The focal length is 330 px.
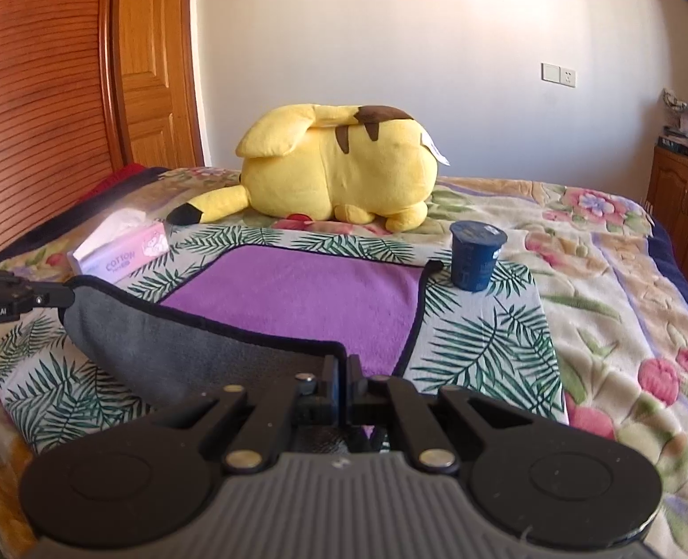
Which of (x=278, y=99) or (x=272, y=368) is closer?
(x=272, y=368)

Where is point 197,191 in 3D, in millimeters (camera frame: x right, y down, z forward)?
(-384, -234, 784)

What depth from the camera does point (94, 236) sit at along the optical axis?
0.360 meters

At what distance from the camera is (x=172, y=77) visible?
1378 mm

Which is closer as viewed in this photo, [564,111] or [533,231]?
[533,231]

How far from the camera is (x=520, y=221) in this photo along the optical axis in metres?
0.586

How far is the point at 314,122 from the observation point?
556 millimetres

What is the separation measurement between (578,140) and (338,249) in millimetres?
1401

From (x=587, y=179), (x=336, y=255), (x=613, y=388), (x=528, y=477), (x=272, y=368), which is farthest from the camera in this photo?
(x=587, y=179)

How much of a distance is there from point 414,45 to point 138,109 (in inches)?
53.22

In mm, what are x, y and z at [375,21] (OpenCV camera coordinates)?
(145, -1188, 1160)

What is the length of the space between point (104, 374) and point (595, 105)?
5.896 feet

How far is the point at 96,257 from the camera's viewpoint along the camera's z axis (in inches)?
14.17

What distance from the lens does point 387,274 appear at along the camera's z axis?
38.9 cm

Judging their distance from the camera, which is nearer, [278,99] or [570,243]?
[570,243]

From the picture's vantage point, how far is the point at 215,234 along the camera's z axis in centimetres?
52.6

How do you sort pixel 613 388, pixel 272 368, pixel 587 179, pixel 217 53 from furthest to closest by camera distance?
pixel 217 53, pixel 587 179, pixel 613 388, pixel 272 368

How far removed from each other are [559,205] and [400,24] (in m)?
1.124

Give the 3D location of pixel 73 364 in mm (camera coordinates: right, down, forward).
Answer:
(-292, 90, 256)

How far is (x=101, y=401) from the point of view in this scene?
222 mm

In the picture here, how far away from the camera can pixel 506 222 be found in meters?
0.585

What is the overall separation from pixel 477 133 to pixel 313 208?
1.116 metres

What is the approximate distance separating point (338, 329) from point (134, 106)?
5.346ft
